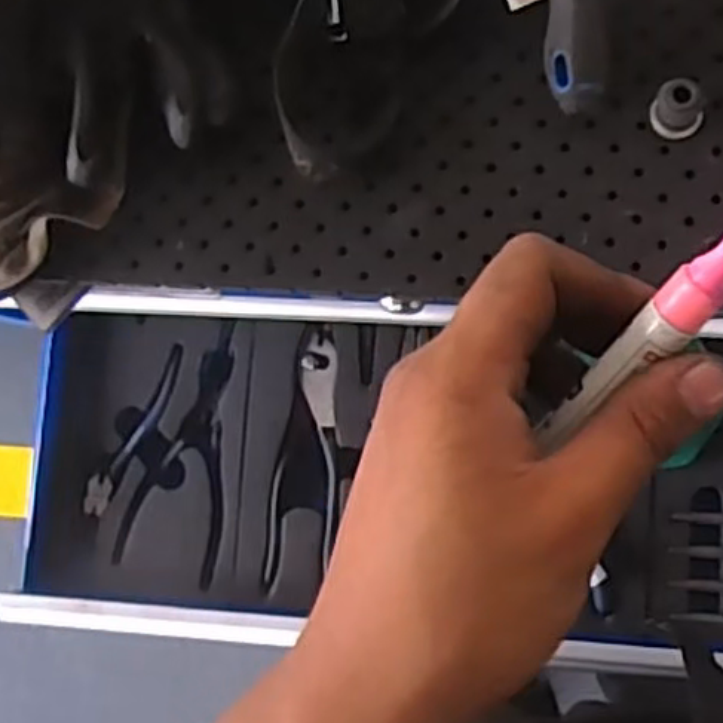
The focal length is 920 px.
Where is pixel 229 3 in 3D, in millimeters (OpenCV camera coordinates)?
(-60, -164, 423)

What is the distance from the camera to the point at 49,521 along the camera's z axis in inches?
27.24

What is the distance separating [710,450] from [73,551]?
45.3cm

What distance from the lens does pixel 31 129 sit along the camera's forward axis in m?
0.433

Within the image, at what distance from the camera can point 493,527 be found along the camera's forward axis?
0.736 feet

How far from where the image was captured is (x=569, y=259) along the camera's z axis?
244 mm

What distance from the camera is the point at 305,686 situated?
0.801 feet

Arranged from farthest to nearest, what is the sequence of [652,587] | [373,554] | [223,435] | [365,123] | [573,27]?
[223,435] > [652,587] > [365,123] > [573,27] > [373,554]

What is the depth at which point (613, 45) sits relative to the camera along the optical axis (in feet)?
1.352

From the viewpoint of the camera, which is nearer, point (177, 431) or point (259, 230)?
point (259, 230)

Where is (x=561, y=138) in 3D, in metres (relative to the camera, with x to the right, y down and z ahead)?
(0.093, -0.103, 0.417)

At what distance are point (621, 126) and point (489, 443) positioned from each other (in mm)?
240

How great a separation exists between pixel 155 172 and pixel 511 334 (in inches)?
10.40

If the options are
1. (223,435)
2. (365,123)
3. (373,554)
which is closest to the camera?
(373,554)

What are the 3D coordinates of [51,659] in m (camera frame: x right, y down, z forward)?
(-0.466, 0.450, 1.464)

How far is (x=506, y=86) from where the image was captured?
425mm

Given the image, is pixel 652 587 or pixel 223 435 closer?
pixel 652 587

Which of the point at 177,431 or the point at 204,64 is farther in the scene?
the point at 177,431

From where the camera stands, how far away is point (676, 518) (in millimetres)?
614

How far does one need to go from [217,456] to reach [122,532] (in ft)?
0.286

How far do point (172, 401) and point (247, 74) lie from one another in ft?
1.044

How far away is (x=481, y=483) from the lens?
225 millimetres
